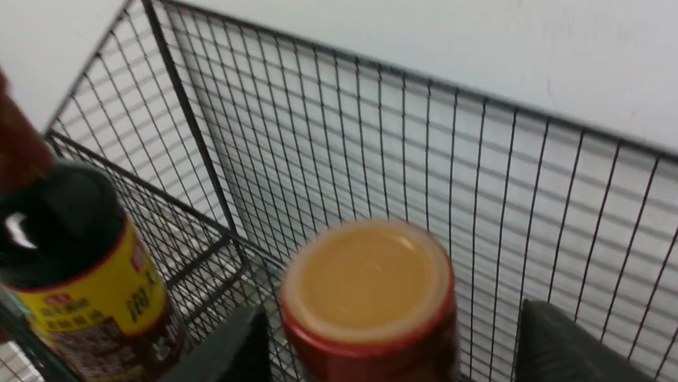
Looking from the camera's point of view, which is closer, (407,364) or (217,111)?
(407,364)

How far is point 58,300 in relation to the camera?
0.255 metres

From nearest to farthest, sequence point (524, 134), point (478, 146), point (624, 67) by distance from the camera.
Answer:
point (624, 67), point (524, 134), point (478, 146)

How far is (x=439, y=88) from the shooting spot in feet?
0.805

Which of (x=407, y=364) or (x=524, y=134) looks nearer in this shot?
(x=407, y=364)

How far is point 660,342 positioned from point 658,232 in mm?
65

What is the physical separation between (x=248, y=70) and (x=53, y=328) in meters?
0.170

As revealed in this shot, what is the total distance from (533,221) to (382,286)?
0.604 feet

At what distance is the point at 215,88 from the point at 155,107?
110 millimetres

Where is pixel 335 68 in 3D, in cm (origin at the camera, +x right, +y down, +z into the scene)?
(-0.2, -6.0, 28.3)

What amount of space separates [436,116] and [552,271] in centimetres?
9.3

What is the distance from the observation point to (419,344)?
8.6 cm

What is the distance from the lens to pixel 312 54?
11.45 inches

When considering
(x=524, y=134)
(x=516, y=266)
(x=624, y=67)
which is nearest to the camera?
(x=624, y=67)

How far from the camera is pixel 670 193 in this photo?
0.659ft

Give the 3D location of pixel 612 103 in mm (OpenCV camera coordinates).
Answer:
(95, -31, 195)

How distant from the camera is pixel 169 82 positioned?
425 millimetres

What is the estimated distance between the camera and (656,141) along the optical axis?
0.192 m

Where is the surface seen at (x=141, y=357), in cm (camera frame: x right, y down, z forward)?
(-9.9, 8.4, 29.4)

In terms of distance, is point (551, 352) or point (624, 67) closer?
point (551, 352)

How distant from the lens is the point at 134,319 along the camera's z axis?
0.919 feet

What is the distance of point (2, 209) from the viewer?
24.1 centimetres

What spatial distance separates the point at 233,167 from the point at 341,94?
0.167 metres
